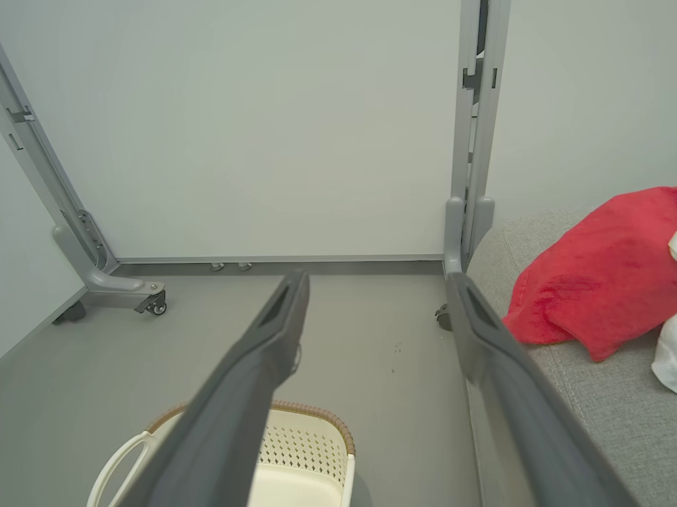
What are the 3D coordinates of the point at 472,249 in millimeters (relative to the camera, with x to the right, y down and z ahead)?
(331, -9, 830)

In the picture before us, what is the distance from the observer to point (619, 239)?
0.27 m

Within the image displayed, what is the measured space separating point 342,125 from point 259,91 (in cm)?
18.3

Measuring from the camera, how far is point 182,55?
709 millimetres

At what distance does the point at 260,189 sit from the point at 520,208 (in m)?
0.62

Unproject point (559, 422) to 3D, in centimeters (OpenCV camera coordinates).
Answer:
(4.0, 3.1, 5.9)

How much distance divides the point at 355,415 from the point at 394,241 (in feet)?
1.40

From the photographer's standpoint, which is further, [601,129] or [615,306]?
[601,129]

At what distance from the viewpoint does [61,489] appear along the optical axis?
1.937ft

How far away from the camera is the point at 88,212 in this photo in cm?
96.8

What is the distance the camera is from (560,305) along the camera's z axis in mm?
295

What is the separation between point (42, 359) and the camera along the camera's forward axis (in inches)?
33.81

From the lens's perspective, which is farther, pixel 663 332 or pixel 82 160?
pixel 82 160

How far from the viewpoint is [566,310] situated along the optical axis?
11.37 inches

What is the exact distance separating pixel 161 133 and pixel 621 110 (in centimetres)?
97.6

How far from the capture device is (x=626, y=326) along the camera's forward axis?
251 millimetres

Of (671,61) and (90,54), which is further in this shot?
(90,54)

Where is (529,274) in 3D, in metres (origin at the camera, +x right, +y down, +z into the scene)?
(0.206, 0.023, 0.358)

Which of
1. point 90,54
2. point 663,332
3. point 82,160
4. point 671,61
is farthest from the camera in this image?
point 82,160

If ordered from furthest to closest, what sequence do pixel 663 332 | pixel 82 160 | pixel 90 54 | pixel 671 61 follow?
1. pixel 82 160
2. pixel 90 54
3. pixel 671 61
4. pixel 663 332

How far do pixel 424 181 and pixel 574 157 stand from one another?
317 millimetres

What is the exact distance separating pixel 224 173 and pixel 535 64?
2.291ft

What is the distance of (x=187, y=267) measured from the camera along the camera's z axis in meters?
1.12
